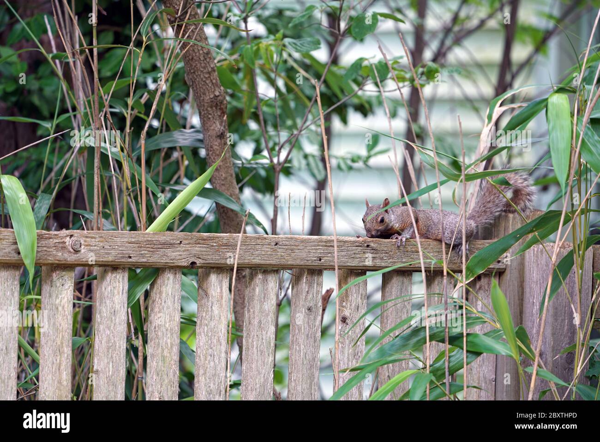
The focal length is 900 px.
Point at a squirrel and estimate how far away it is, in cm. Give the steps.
Pixel: (452, 220)
Endpoints: (366, 233), (534, 195)
Apparent span = sqrt((534 - 366)^2 + (233 - 195)^2) = 172 px
True span: about 39.7 cm
Depth = focal length * true span / apparent span = 900 * 39.7 / 172 = 207.7 cm
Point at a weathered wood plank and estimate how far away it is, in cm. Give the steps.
Pixel: (514, 300)
Endpoints: (507, 399), (514, 214)
Apparent span = sqrt((514 - 507)^2 + (399 - 214)^2) = 185 px
True span: about 38.5 cm
Depth = focal length * true span / apparent span = 900 * 38.5 / 185 = 187.3 cm
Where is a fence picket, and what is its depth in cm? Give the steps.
Pixel: (555, 314)
Endpoints: (553, 245), (560, 397)
Apparent span = sqrt((560 - 553)^2 + (397 - 245)^2) = 152 px
True span: about 31.1 cm
Depth = focal length * true span / apparent span = 900 * 31.1 / 152 = 184.1 cm
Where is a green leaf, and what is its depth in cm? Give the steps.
Pixel: (509, 242)
Endpoints: (467, 270), (559, 210)
Apparent span = sqrt((559 - 467)^2 + (270 - 210)^2) = 110 px
True span: about 19.8 cm
Depth = focal length * true span / apparent span = 900 * 19.8 / 110 = 162.0 cm
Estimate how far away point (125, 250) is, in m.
1.616
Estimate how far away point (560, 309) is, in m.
1.838
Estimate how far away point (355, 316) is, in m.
1.777
